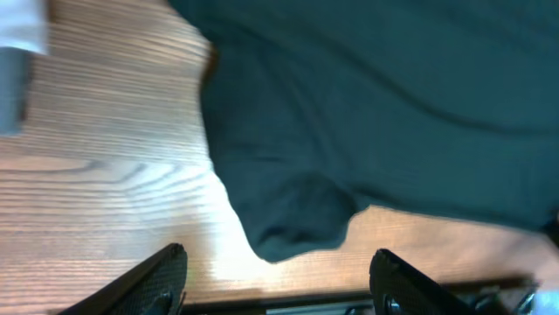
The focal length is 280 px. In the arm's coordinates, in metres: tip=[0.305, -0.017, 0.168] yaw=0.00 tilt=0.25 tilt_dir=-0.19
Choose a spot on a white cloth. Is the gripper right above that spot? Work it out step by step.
White cloth: pixel (24, 23)
Where the gripper would land: (231, 100)
Gap right in the picture ≈ -0.117 m
Gap up in the picture ≈ 0.064 m
Picture right, in the arm's axes = (cos(yaw), sin(yaw)) = (cos(0.00), sin(0.00)) = (1.000, 0.000)
Picture up, in the arm's axes = (-sin(yaw), cos(yaw)) = (0.000, 1.000)
Move = gap right × picture right + gap up × picture up = -0.117 × (1.000, 0.000) + 0.064 × (0.000, 1.000) = (-0.117, 0.064) m
Target = tip + move = (0.305, -0.017) + (-0.117, 0.064) = (0.188, 0.047) m
Distance to move = √((-0.117)² + 0.064²) = 0.133 m
Lined up (within 0.02 m)? 0.133 ≥ 0.02, so no
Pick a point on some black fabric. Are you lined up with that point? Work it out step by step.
Black fabric: pixel (381, 101)
Where the gripper would land: (231, 100)
Gap right in the picture ≈ 0.148 m
Gap up in the picture ≈ -0.010 m
Picture right, in the arm's axes = (cos(yaw), sin(yaw)) = (cos(0.00), sin(0.00)) = (1.000, 0.000)
Picture up, in the arm's axes = (-sin(yaw), cos(yaw)) = (0.000, 1.000)
Move = gap right × picture right + gap up × picture up = 0.148 × (1.000, 0.000) + (-0.010) × (0.000, 1.000) = (0.148, -0.010) m
Target = tip + move = (0.305, -0.017) + (0.148, -0.010) = (0.453, -0.027) m
Distance to move = √(0.148² + (-0.010)²) = 0.148 m
Lined up (within 0.02 m)? 0.148 ≥ 0.02, so no
